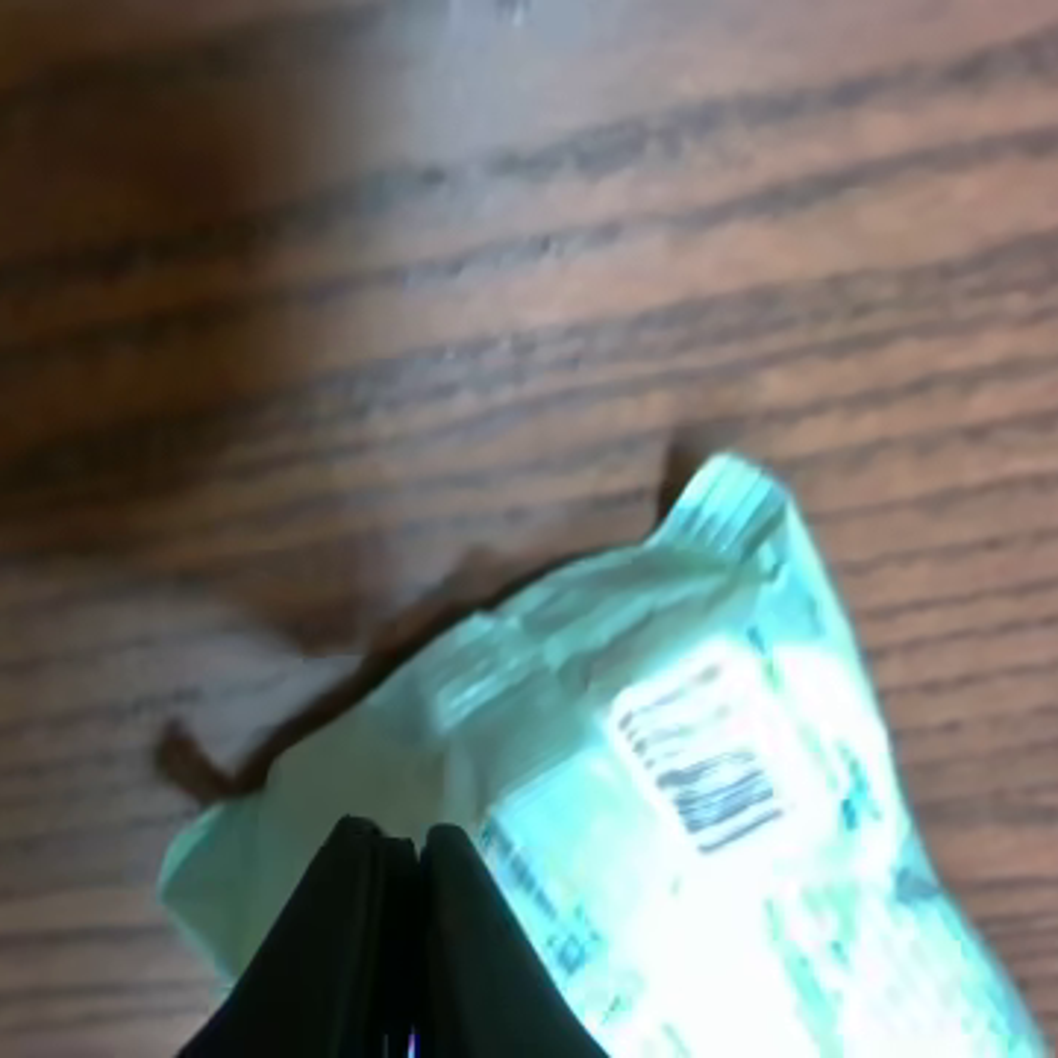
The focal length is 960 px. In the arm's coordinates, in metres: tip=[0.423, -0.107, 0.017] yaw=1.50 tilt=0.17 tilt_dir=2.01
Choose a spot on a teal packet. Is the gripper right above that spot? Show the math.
Teal packet: at (627, 724)
Where the gripper would land: (374, 791)
Error right in the image ~ 0.025 m
Error up in the image ~ 0.012 m
Image right, in the arm's axes = (cos(yaw), sin(yaw)) = (cos(1.50), sin(1.50)) = (0.071, 0.997)
Image up, in the arm's axes = (-sin(yaw), cos(yaw)) = (-0.997, 0.071)
Move = error right * image right + error up * image up = 0.025 * (0.071, 0.997) + 0.012 * (-0.997, 0.071) = (-0.010, 0.026) m
Target = tip + move = (0.423, -0.107) + (-0.010, 0.026) = (0.413, -0.081) m
Distance to move = sqrt((-0.010)**2 + 0.026**2) = 0.028 m
Lined up (within 0.02 m)? 0.028 >= 0.02, so no
